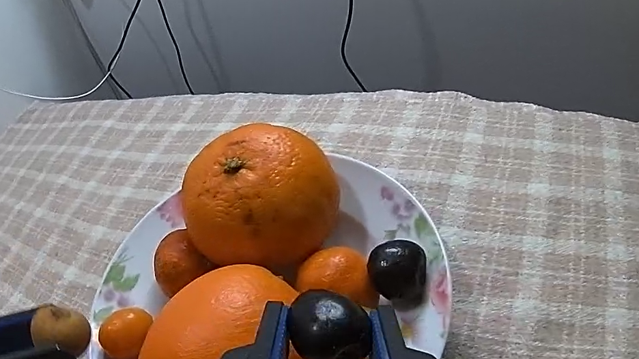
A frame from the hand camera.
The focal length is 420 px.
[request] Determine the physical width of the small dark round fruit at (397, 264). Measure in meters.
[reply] 0.023m.
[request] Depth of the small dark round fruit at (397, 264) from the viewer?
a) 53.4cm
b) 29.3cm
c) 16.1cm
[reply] c
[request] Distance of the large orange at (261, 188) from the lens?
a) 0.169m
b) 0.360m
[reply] a
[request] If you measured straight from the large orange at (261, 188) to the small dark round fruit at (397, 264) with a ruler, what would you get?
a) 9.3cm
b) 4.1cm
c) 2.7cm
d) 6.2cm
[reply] d
